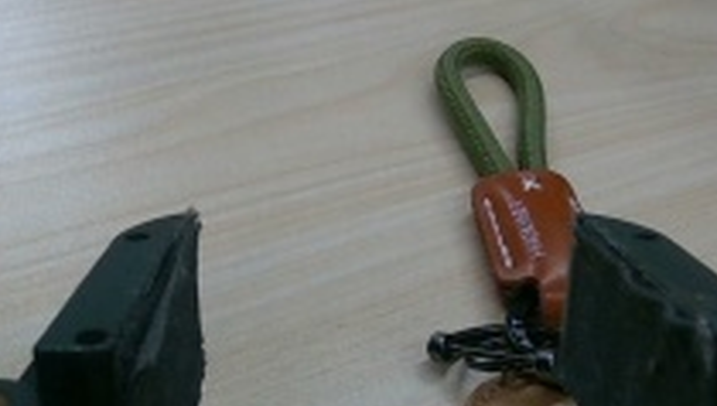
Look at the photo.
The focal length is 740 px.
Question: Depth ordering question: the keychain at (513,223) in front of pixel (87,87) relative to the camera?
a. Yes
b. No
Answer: a.

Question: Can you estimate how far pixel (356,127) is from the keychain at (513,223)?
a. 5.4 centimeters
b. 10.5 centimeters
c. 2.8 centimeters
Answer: a.

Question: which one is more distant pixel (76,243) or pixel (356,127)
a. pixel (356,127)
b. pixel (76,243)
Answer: a.

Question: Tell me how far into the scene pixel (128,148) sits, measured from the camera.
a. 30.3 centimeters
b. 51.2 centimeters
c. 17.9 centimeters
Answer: c.

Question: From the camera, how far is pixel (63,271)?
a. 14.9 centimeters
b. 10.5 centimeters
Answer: a.

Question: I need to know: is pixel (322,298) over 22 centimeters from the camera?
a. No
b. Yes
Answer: a.

